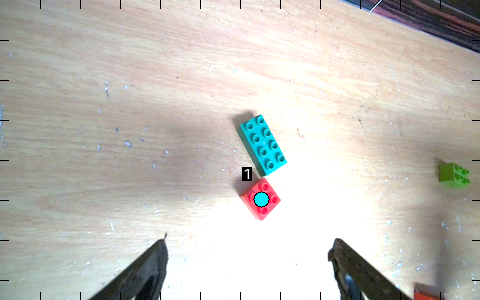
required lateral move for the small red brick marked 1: Right.
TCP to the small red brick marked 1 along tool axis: 3.2 inches.
